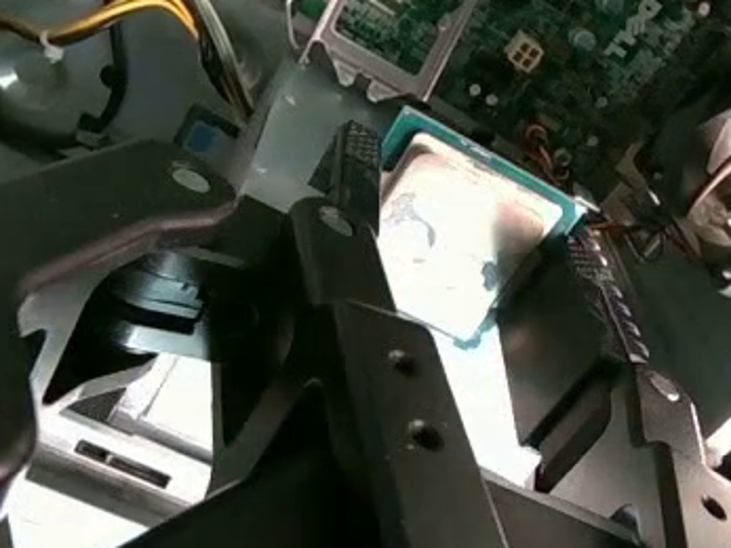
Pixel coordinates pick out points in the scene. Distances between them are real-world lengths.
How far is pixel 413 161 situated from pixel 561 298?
3.4 cm

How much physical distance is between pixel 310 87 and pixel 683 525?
0.731 feet

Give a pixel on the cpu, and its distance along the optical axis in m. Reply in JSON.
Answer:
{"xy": [456, 249], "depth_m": 0.148}

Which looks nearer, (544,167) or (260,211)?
(260,211)

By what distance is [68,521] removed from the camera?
0.24m

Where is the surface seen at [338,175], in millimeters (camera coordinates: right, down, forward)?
(-4, -15, 130)

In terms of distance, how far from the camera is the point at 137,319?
4.16 inches

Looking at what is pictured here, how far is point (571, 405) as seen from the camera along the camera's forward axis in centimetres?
12.8

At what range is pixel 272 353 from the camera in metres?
0.11

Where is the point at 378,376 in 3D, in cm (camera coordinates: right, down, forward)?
(0.1, 1.0, 8.5)

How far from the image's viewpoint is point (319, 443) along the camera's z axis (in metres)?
0.09

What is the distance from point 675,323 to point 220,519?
22.7 cm

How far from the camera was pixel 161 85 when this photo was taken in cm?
34.2

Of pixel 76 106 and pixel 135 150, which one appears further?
pixel 76 106

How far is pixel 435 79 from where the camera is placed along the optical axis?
30.1 centimetres

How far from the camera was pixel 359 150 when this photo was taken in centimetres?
13.7

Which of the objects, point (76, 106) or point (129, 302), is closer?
point (129, 302)

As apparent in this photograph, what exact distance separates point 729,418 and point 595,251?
0.09 meters
